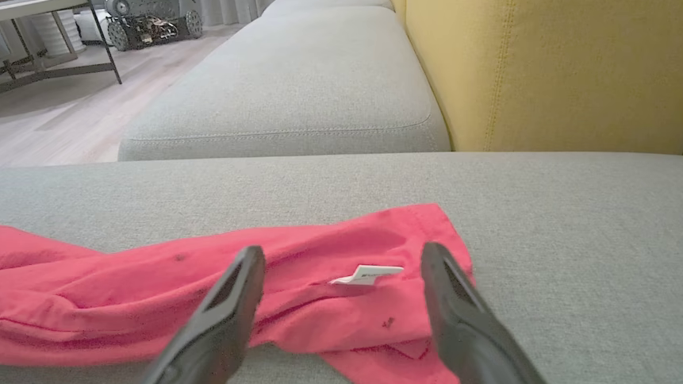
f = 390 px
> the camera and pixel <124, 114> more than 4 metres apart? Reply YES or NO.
NO
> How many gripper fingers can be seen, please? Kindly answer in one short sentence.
There are two gripper fingers in view.
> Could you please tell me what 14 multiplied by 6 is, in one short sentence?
14 multiplied by 6 is 84.
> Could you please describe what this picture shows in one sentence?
A gripper's two dark fingers are positioned over a crumpled pinkish-red piece of fabric with a white tag, lying on a grey sofa with a yellow backrest, with a table leg and a wheeled machine in the background.
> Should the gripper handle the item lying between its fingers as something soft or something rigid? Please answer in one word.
Soft
